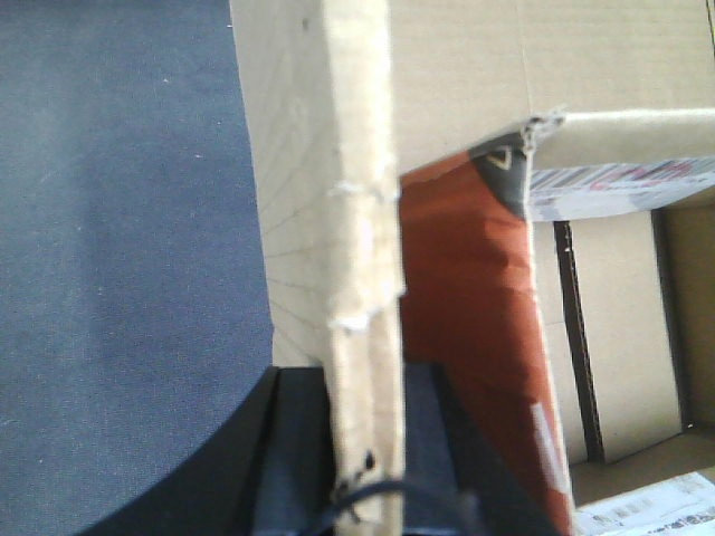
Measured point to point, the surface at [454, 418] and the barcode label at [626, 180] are 13.7 cm apart.
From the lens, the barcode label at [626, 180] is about 18.6 cm away.
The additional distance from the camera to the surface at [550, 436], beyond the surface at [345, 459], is 4.5 cm.
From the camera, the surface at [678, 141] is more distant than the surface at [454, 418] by 6.3 cm.
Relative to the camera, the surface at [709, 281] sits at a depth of 28.1 cm.
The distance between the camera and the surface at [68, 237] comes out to 52.6 cm.
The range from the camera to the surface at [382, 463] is 7.4 cm.
